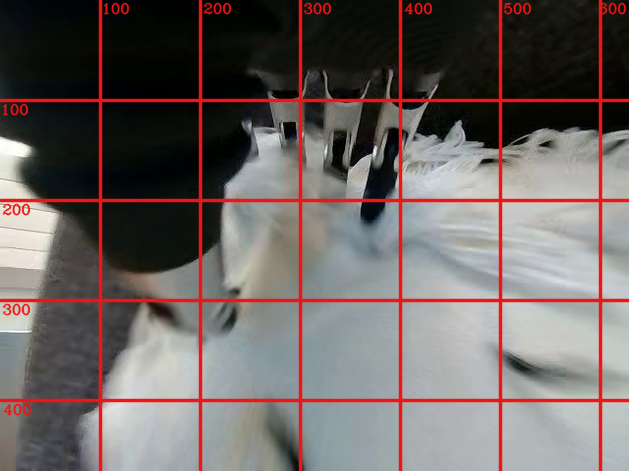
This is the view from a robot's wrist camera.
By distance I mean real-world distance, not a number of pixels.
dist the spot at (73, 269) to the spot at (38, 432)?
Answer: 16.3cm
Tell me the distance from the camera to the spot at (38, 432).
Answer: 29.7cm
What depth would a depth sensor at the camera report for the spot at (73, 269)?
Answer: 33.1cm
